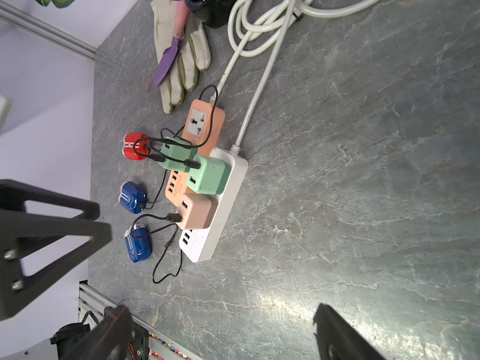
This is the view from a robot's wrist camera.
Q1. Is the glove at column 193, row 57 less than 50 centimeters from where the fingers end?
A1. yep

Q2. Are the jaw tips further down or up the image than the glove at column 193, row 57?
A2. down

